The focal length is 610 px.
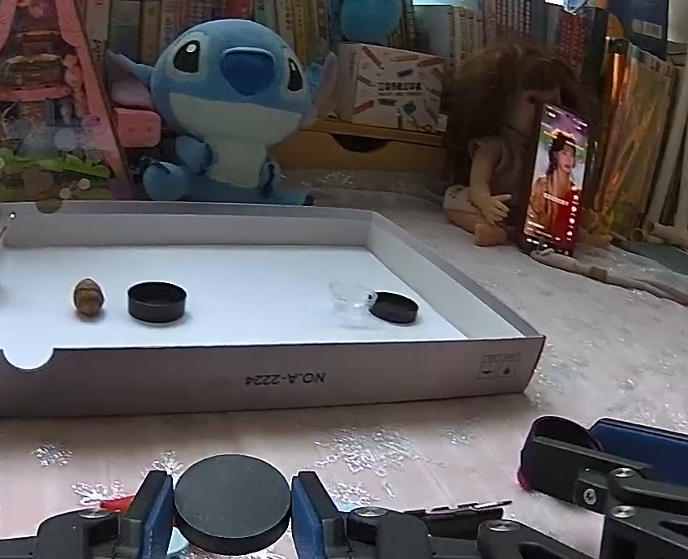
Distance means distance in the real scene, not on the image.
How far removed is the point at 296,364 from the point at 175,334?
8.9 centimetres

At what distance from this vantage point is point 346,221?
0.504 m

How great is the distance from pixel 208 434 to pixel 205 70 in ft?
1.168

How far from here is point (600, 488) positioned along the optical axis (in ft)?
0.539

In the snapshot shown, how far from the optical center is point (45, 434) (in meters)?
0.216

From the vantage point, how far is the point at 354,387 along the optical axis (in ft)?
0.917

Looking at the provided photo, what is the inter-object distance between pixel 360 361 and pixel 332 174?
428 millimetres

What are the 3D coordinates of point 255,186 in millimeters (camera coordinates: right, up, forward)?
(-79, 85, 540)

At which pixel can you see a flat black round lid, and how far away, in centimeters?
(234, 505), 13.8 centimeters

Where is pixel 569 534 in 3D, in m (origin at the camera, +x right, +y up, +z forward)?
(0.098, -0.102, 0.225)

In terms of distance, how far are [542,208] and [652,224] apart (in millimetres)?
302

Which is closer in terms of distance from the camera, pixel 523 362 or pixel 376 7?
pixel 523 362

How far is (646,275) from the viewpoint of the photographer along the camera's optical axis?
60.2 cm

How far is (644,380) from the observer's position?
0.381 metres

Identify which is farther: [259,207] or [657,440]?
[259,207]

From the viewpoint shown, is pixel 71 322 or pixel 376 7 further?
pixel 376 7

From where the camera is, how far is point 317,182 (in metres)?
0.660

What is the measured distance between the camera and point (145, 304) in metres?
0.317
